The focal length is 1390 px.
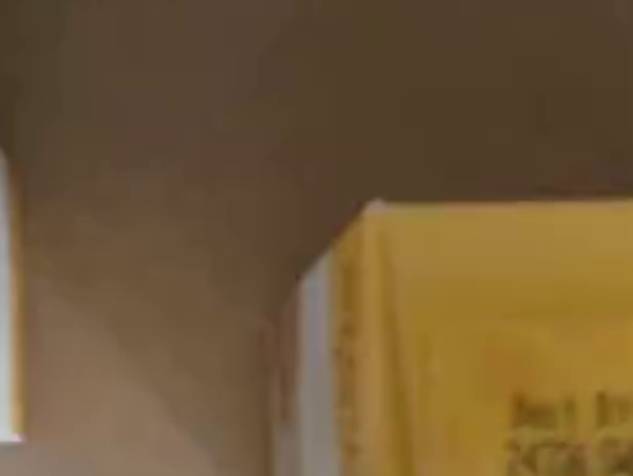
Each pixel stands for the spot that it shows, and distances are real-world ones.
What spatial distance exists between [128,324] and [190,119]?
0.143ft

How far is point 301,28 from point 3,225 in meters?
0.080

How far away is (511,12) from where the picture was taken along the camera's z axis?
0.967 feet

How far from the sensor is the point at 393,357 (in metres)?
0.147

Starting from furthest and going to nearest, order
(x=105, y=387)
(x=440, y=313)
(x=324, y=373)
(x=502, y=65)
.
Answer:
(x=502, y=65)
(x=105, y=387)
(x=324, y=373)
(x=440, y=313)

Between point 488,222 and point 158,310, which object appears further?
point 158,310

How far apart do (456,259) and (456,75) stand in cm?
14.8

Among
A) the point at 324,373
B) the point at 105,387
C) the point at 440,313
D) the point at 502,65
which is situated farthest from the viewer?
the point at 502,65

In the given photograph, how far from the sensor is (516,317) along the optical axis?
14.7cm

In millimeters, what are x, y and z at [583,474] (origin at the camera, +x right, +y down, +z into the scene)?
(27, 24, 144)

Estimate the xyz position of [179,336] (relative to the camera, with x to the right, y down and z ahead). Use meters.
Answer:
(-0.027, 0.019, 0.276)

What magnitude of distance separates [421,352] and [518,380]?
0.033 ft

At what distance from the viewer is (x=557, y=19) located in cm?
29.6

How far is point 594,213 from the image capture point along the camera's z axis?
0.151m

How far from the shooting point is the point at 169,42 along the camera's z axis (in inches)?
11.21

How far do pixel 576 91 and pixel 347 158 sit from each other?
0.049 metres

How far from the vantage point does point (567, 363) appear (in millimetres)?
145

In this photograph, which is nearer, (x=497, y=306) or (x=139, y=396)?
(x=497, y=306)

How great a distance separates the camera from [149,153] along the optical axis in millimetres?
281

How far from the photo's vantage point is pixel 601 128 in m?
0.293

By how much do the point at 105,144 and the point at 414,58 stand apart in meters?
0.065

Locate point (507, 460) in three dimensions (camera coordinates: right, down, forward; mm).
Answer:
(19, 23, 143)
